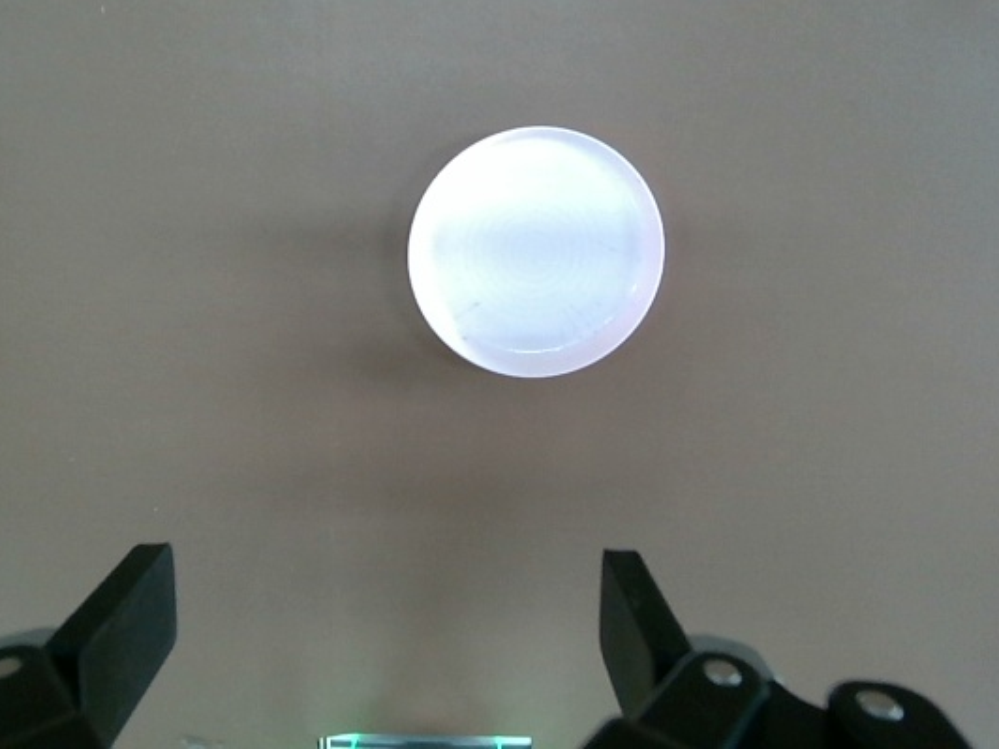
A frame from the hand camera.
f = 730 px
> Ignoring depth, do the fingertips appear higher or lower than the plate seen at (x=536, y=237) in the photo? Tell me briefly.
In the photo, the fingertips appear lower than the plate seen at (x=536, y=237).
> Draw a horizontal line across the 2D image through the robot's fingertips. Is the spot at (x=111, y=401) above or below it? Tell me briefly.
In the 2D image, the spot at (x=111, y=401) is above the robot's fingertips.
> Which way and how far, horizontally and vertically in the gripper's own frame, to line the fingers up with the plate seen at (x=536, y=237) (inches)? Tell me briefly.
It's 3.3 in to the right and 2.5 in up.
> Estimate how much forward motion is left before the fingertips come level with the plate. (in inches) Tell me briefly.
15.0 in.
